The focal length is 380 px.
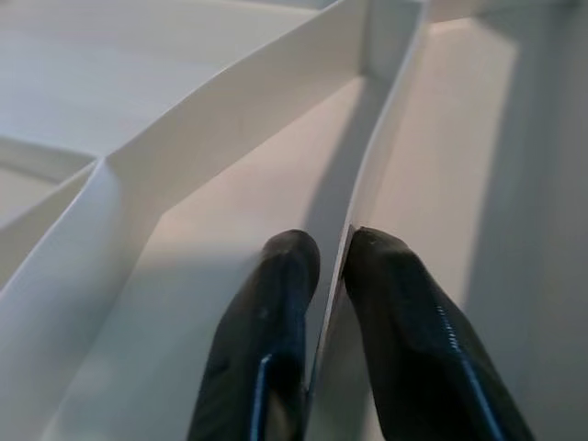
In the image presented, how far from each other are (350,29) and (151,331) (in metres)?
0.130

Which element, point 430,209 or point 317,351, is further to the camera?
point 430,209

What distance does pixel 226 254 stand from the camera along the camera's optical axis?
0.401ft

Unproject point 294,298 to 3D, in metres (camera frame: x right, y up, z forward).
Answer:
(-0.001, -0.014, 0.068)

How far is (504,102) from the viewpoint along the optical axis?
0.462 feet

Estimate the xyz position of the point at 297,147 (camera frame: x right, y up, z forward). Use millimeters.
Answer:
(-1, 29, 143)

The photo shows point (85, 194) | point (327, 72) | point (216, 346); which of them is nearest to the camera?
point (216, 346)

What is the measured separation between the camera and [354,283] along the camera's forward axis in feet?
0.284

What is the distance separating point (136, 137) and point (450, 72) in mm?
124

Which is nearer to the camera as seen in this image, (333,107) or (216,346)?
(216,346)

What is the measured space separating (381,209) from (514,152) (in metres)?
0.053

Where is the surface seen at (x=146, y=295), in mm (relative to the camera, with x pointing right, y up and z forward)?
(-49, -23, 117)

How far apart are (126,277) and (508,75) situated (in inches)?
6.39

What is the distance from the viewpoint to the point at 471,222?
11.6 cm

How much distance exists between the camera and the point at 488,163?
127mm

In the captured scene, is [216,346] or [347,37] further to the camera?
[347,37]

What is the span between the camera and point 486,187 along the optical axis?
0.122m

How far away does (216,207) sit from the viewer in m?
0.132

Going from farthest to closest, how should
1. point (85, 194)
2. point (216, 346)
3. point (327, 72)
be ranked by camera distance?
1. point (327, 72)
2. point (85, 194)
3. point (216, 346)

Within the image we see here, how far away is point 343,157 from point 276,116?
33mm

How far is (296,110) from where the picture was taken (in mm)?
150

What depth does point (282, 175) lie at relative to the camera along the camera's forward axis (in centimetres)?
13.7
